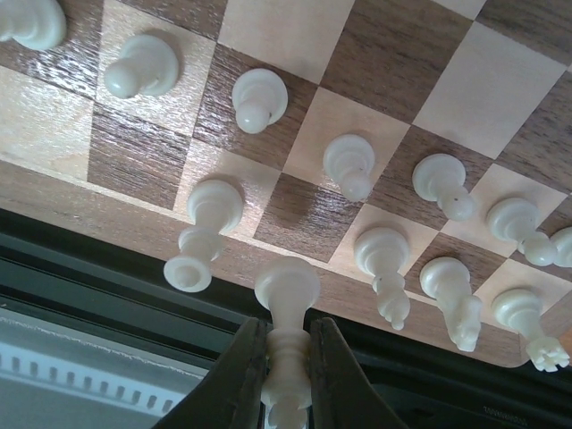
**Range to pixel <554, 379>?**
0.227 m

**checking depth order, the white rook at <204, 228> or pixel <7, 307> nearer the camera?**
The white rook at <204, 228>

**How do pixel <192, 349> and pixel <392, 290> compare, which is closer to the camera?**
Pixel <392, 290>

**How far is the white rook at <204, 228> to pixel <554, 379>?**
0.257 m

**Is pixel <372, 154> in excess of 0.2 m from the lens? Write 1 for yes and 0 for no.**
0

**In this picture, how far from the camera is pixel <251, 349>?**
0.072 m

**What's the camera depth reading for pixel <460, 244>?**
0.129 m

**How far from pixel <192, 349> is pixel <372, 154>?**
0.166 m

